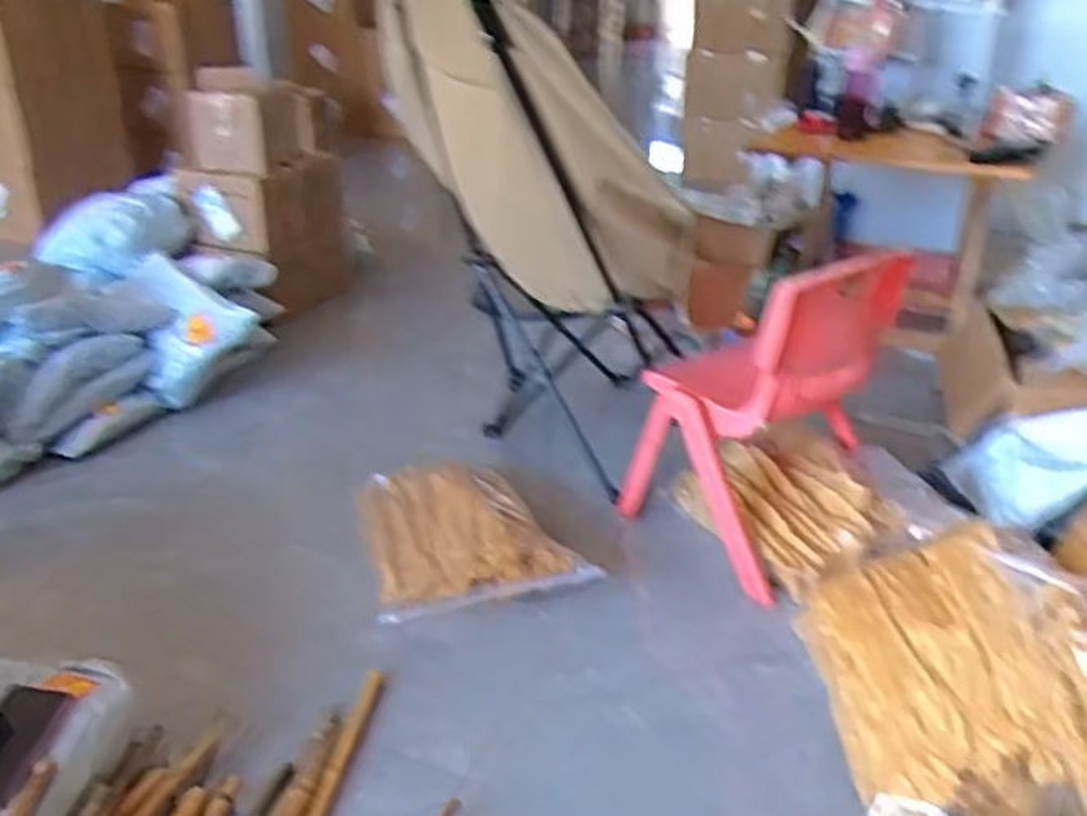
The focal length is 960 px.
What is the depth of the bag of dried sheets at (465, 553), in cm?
156.7
